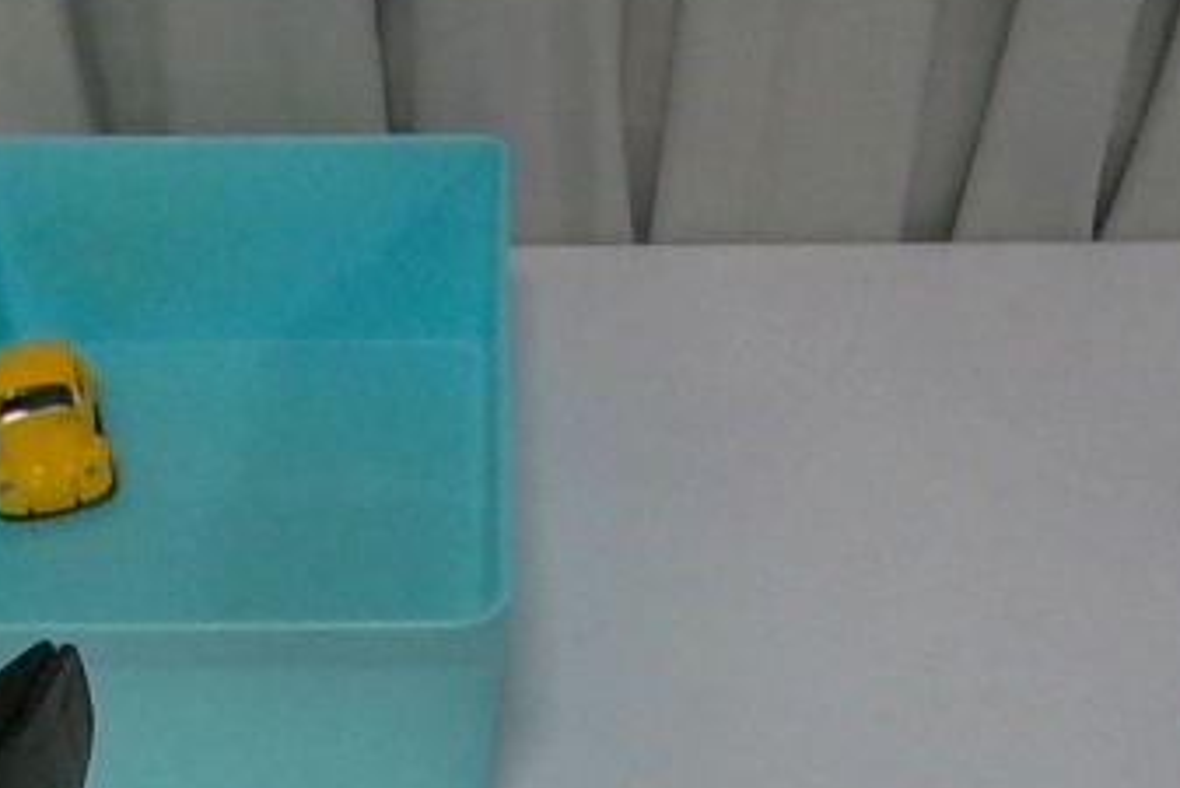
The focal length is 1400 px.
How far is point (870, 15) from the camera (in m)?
0.652
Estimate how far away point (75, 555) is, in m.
0.518
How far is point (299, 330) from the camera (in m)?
0.636
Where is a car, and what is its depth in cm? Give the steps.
Pixel: (43, 432)
Edge pixels: (35, 342), (55, 516)
Span in pixels = sqrt((55 - 35)^2 + (516 - 342)^2) = 175 px
Actual span ≈ 6.8 cm
Depth = focal length * actual span / span in pixels = 1400 * 6.8 / 175 = 54.4 cm
